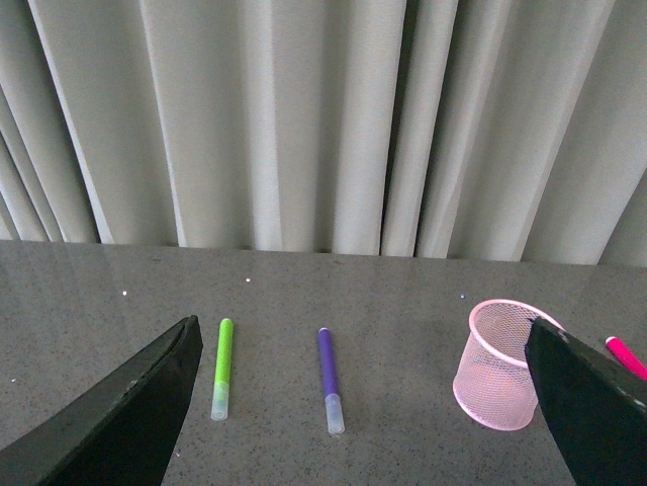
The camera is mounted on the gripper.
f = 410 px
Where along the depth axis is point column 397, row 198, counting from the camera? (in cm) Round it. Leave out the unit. 61
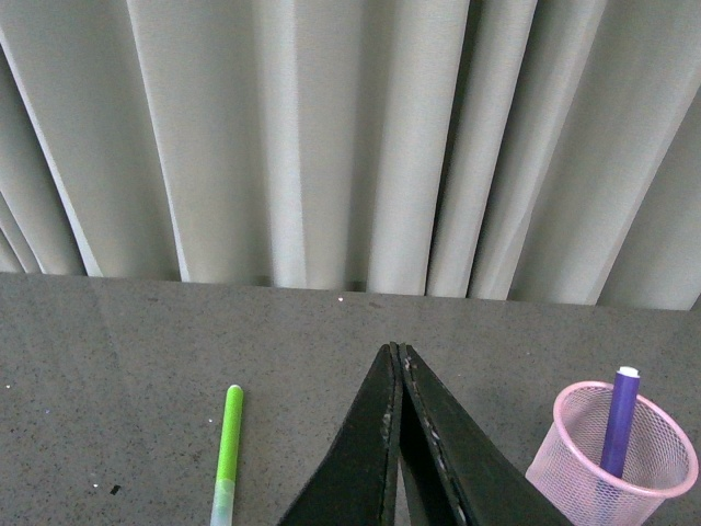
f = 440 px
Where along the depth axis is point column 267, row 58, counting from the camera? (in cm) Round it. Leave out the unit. 44
